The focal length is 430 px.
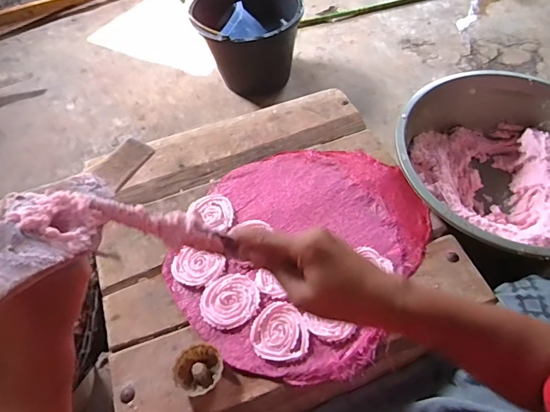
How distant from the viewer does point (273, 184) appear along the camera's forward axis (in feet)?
2.431

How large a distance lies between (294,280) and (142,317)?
345 mm

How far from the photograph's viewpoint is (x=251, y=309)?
0.611 m

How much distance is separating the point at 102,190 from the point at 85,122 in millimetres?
1063

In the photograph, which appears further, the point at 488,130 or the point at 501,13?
the point at 501,13

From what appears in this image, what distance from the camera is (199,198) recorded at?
0.744m

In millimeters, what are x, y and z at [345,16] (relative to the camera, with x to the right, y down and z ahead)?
(262, -707, 1547)

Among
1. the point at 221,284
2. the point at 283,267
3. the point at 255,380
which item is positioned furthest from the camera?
the point at 221,284

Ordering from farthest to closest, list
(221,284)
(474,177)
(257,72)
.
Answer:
(257,72) → (474,177) → (221,284)

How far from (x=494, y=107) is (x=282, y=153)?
0.466 m

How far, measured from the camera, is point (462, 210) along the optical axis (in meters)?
0.733

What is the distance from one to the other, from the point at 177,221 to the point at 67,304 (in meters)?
0.097

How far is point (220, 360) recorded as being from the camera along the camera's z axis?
1.881 feet

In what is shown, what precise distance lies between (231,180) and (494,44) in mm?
1190

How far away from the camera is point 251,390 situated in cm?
55.9

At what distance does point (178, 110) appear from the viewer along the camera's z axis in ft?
4.469

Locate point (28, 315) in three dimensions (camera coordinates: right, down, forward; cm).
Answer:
(-17.0, 7.5, 32.8)

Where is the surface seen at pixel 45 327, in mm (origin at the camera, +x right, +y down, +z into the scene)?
(-161, 85, 333)

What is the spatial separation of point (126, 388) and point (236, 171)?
0.359 meters

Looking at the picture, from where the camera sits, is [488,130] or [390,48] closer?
[488,130]

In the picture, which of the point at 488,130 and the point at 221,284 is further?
the point at 488,130

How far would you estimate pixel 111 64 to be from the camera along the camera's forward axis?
1.516 meters

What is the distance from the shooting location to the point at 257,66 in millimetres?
1251
